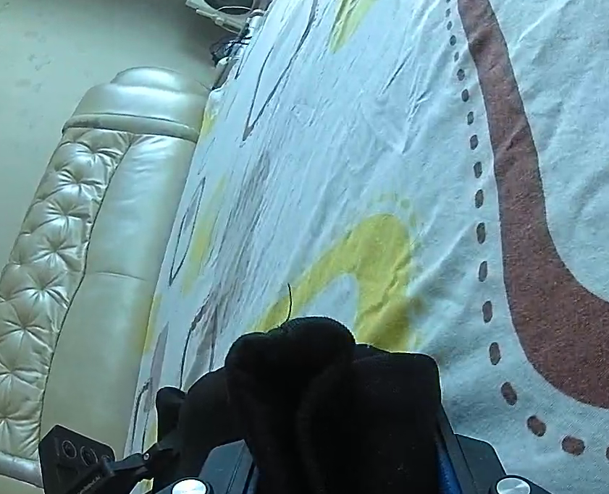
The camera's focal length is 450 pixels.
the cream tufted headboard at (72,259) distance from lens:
49.5 inches
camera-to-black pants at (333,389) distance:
3.8 inches
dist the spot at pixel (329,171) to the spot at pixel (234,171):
15.6 inches
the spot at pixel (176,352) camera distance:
27.1 inches
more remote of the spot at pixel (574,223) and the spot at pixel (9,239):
the spot at pixel (9,239)
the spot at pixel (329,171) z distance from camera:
10.9 inches
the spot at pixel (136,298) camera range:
48.1 inches
